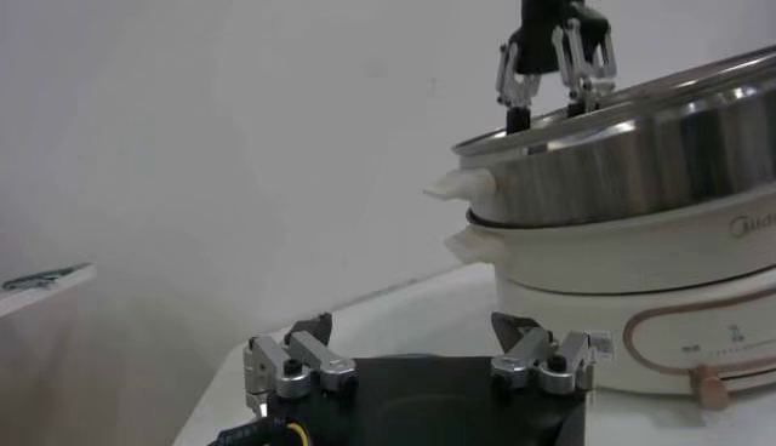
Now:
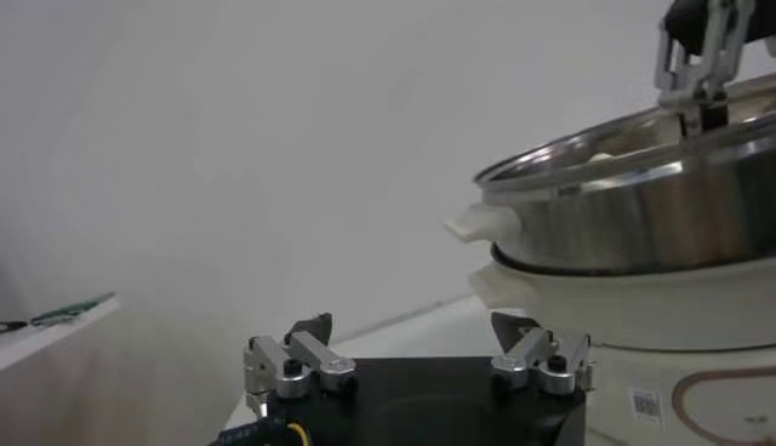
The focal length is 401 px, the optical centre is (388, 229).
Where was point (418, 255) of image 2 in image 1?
[396, 232]
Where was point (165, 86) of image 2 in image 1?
[146, 56]
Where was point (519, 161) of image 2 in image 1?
[495, 137]
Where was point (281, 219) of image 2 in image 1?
[262, 194]
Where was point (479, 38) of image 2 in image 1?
[458, 24]
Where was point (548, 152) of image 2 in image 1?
hidden
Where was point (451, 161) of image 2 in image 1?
[429, 143]
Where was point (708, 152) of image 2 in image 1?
[655, 111]
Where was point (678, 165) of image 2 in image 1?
[632, 123]
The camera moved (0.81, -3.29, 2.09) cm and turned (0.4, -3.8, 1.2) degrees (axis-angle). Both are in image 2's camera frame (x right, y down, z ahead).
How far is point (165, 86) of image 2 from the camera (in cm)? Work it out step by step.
Match in image 1: (146, 56)
Lens distortion: small
Corrected for the turn = (146, 56) rotated by (-0.4, 3.8, -1.2) degrees = (178, 70)
Parallax in y = 70 - 86 = -16 px
Pixels from centre = 70 - 229 = -159 px
Depth = (focal length * move down - pixels from centre * move ahead) / parallax = (401 * (-3.29) - (-159) * 2.09) / (-16) = (-1319.29 - (-332.31)) / (-16) = -986.98 / (-16) = 61.7 cm
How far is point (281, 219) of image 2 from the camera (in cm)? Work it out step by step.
Match in image 1: (262, 194)
Lens distortion: small
Corrected for the turn = (262, 194) rotated by (-0.4, 3.8, -1.2) degrees = (290, 200)
Parallax in y = 200 - 219 = -19 px
Pixels from centre = 200 - 229 = -29 px
Depth = (focal length * move down - pixels from centre * move ahead) / parallax = (401 * (-3.29) - (-29) * 2.09) / (-19) = (-1319.29 - (-60.61)) / (-19) = -1258.68 / (-19) = 66.2 cm
